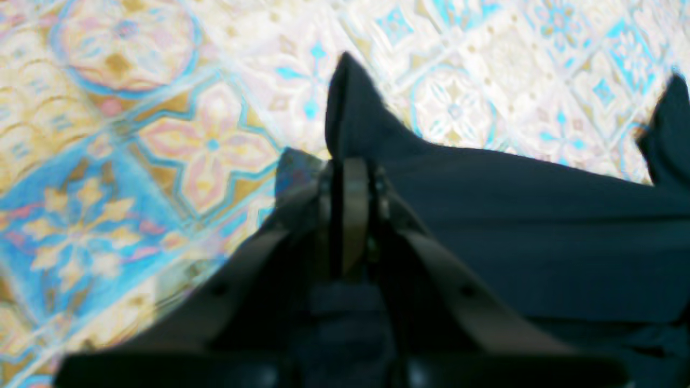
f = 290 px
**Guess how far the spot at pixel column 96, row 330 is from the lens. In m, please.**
0.167 m

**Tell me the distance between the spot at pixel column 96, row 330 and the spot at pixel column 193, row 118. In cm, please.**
14.0 cm

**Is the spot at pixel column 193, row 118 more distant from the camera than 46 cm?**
no

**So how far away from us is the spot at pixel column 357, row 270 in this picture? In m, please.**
0.101 m

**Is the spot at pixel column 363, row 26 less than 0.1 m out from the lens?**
no

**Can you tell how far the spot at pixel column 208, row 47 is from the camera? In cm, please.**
20.3 cm

